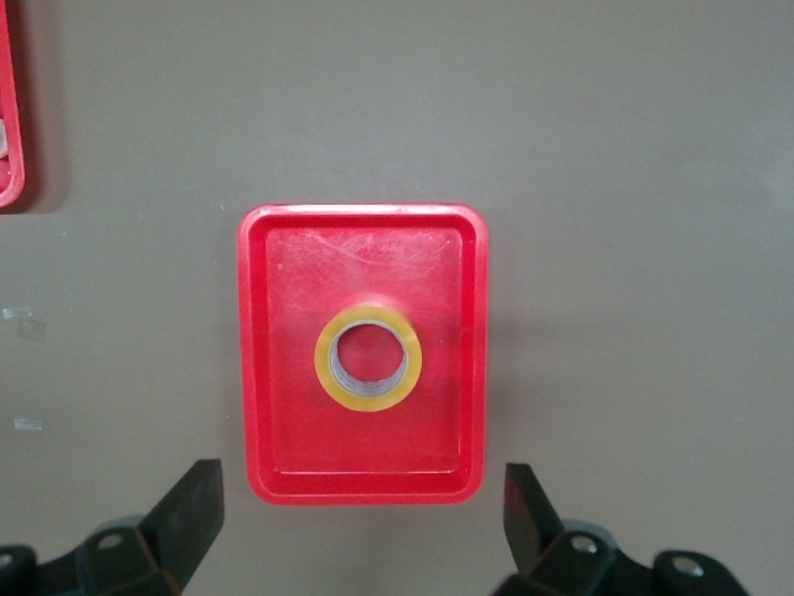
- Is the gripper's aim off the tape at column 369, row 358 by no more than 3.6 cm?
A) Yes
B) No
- B) No
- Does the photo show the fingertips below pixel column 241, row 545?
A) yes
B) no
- B) no
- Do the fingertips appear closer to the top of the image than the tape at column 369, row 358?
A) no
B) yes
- A) no
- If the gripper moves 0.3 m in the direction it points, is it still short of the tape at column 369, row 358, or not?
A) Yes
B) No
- A) Yes
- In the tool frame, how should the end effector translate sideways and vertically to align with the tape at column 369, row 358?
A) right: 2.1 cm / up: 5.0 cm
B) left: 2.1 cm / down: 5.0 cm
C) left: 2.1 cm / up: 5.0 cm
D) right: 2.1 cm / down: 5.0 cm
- B) left: 2.1 cm / down: 5.0 cm
